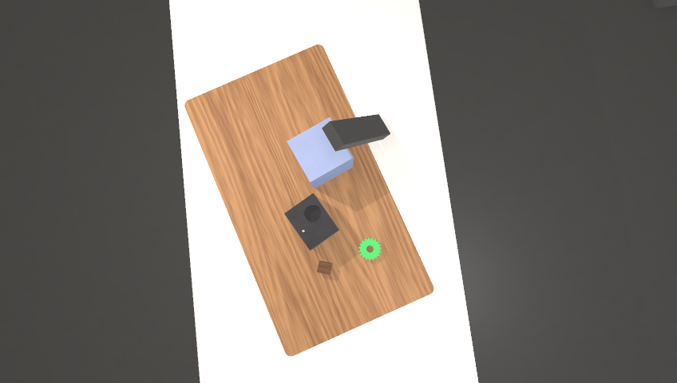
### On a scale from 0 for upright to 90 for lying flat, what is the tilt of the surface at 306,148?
90 deg

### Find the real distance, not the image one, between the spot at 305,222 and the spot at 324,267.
4.7 in

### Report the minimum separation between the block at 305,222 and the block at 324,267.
1.2 in

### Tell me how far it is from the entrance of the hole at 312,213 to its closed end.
0.8 in

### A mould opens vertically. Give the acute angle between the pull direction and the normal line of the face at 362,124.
51 deg

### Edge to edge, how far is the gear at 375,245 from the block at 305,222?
2.2 in

